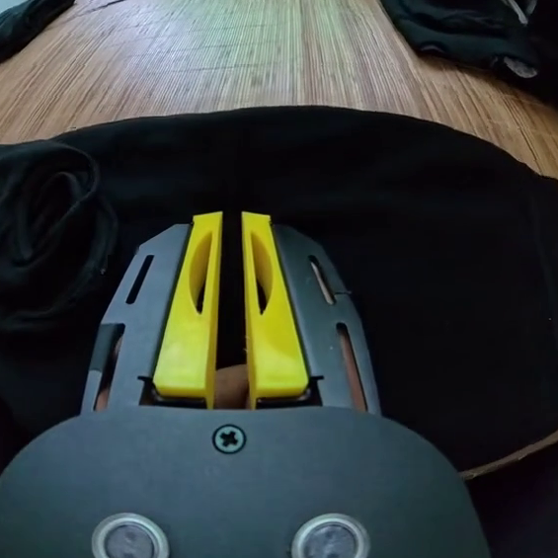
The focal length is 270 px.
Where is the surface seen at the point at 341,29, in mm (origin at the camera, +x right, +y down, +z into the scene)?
(111, -362, 299)

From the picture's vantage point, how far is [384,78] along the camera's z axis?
0.872ft

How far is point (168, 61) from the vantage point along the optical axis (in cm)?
28.5

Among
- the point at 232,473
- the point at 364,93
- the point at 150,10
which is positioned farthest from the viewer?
the point at 150,10

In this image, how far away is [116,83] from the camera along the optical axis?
278 mm

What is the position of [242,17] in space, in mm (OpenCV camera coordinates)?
(-44, -423, 316)

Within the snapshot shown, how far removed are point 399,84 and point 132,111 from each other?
12.94 inches

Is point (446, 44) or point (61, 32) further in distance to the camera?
point (61, 32)

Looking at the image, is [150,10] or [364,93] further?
[150,10]

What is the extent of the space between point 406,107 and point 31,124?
53.2cm

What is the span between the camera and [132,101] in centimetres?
26.3

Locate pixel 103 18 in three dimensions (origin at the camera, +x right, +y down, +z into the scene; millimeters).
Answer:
(-400, -605, 364)

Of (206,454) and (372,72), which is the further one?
(372,72)

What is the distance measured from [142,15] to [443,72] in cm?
57.8

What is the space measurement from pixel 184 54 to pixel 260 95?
163 mm

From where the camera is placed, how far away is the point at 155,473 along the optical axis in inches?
1.70

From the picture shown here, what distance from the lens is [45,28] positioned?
15.89 inches

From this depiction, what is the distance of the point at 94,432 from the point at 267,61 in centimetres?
38.2

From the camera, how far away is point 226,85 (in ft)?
0.868

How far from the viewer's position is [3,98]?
0.303 metres

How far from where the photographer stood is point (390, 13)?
0.300 m

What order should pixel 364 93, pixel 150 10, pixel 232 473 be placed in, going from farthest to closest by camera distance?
pixel 150 10 → pixel 364 93 → pixel 232 473

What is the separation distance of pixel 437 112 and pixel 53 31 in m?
0.954
